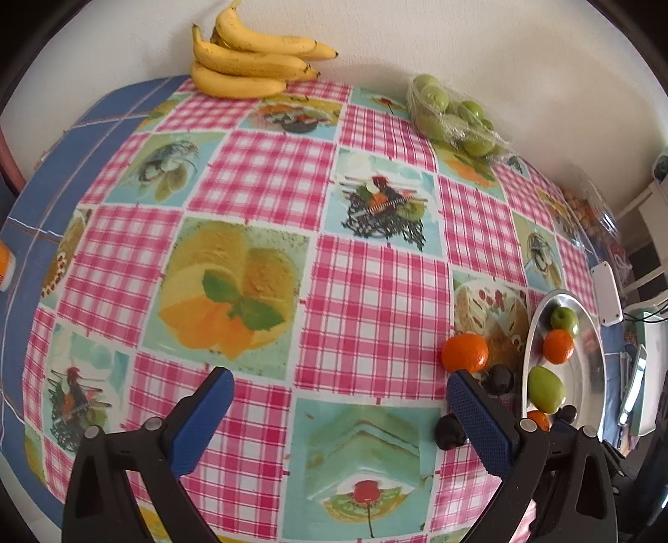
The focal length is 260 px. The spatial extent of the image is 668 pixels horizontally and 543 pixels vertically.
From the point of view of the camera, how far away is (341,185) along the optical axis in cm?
23.6

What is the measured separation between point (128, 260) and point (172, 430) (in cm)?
18.5

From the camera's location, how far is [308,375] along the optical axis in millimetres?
171

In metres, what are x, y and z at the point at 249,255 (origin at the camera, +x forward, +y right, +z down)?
(0.192, -0.070, -0.031)

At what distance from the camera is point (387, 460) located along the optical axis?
6.24 inches

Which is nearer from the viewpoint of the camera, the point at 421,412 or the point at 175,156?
the point at 421,412

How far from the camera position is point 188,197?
0.198m

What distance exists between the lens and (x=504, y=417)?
0.225 ft

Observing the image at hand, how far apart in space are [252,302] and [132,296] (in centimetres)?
10.7

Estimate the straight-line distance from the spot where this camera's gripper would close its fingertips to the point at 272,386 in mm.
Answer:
62

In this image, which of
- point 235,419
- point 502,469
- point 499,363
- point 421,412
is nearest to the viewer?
point 502,469

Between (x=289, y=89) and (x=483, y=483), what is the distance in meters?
0.552

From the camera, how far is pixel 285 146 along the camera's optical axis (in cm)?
24.1

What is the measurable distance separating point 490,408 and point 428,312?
0.137 metres

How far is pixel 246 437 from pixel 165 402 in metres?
0.064

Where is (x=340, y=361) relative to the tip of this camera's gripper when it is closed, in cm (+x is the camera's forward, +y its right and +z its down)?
(4.9, 0.2, 1.3)

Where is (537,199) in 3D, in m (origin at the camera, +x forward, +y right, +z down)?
(0.331, 0.352, -0.168)

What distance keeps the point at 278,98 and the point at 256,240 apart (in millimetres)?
251

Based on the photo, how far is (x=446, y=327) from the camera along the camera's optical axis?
20.7 cm

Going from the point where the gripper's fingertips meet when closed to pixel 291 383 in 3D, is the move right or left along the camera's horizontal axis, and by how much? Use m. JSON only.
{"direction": "left", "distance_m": 0.032}

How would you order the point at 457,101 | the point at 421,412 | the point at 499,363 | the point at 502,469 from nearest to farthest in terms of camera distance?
the point at 502,469 → the point at 421,412 → the point at 499,363 → the point at 457,101

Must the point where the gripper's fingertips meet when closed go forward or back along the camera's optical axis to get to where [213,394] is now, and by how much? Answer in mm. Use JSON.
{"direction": "back", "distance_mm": 45}

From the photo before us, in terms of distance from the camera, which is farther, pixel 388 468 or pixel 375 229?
pixel 375 229

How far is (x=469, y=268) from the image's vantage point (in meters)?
0.234

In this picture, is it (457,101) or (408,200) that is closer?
(408,200)

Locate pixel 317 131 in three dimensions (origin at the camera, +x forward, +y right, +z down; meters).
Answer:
(0.259, -0.025, -0.193)

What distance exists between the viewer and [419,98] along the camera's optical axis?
25.7 cm
